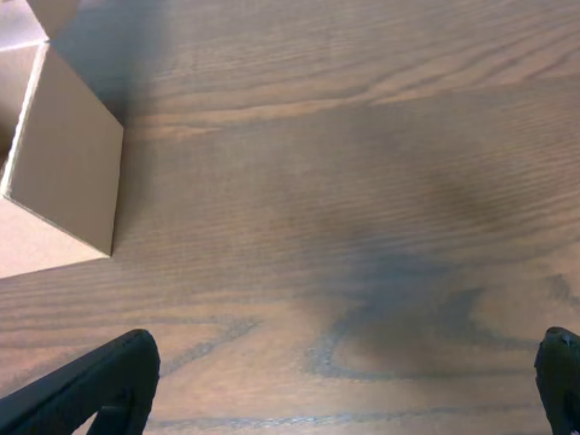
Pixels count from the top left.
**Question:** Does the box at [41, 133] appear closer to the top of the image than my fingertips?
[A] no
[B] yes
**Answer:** B

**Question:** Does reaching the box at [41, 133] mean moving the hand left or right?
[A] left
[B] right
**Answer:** A

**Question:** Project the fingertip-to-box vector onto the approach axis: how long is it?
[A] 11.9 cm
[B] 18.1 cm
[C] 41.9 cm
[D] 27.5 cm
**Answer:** B

